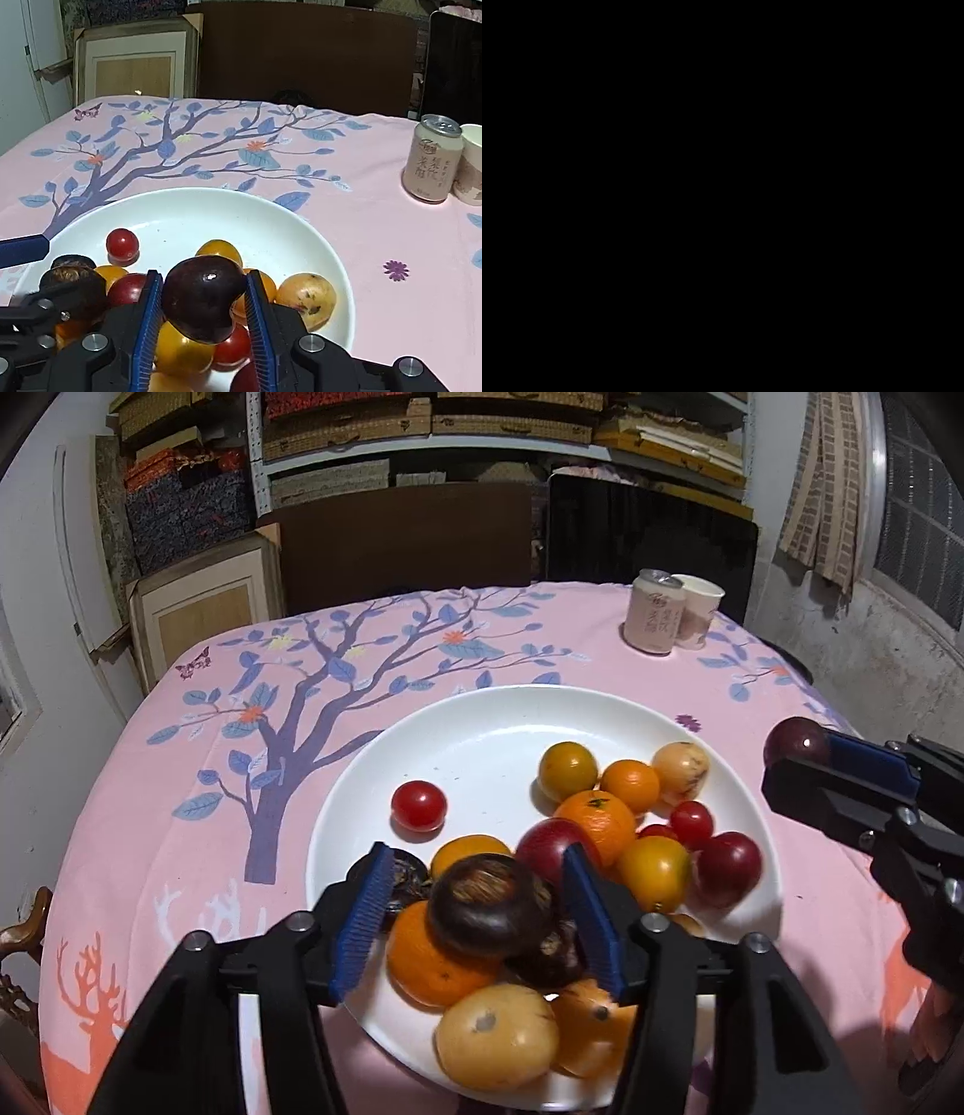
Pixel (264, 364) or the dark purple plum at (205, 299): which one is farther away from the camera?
dark purple plum at (205, 299)

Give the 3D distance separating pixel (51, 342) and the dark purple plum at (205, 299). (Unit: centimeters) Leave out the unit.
7

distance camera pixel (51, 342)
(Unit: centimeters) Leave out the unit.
11

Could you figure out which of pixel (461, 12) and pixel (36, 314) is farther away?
pixel (461, 12)

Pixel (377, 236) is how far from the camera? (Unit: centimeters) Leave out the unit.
32

